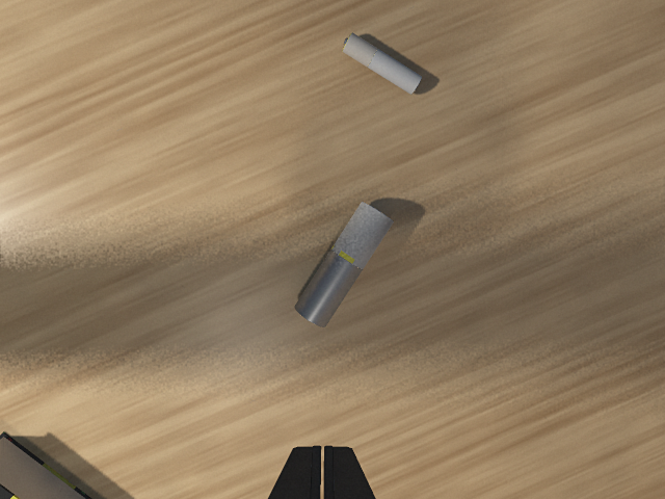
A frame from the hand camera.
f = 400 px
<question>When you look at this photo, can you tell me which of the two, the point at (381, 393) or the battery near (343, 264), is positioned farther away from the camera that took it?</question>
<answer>point at (381, 393)</answer>
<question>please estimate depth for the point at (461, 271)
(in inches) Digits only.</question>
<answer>9.5</answer>
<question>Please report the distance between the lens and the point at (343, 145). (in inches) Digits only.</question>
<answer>8.9</answer>
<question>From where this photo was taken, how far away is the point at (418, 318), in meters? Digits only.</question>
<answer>0.244</answer>
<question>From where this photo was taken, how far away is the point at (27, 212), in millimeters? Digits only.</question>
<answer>217</answer>
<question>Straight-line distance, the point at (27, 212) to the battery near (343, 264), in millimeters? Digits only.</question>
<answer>172</answer>
